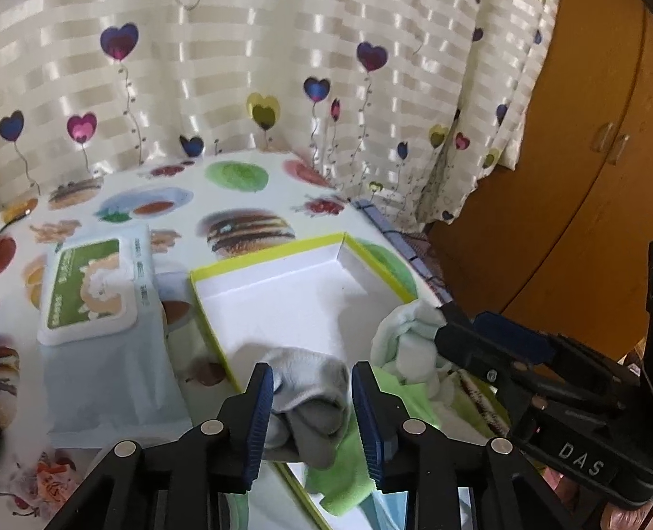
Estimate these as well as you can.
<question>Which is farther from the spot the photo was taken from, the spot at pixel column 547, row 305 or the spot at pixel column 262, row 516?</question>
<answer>The spot at pixel column 547, row 305.</answer>
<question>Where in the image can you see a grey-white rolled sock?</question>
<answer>column 307, row 391</answer>
